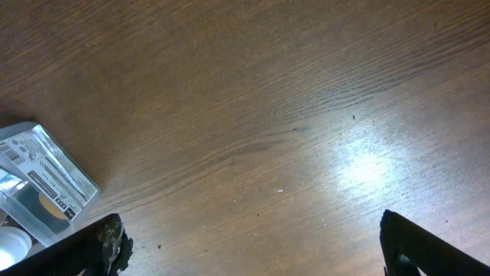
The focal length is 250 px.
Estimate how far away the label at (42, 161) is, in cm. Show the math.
True size ≈ 9.1 cm
Opposite edges: (16, 135), (85, 205)
Size in the image = √((85 − 16)² + (205 − 135)²) = 98 px
Depth = focal length × true size / size in the image = 250 × 9.1 / 98 = 23.2 cm
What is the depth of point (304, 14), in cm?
24.3
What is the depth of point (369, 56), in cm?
26.1
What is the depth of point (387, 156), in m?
0.30
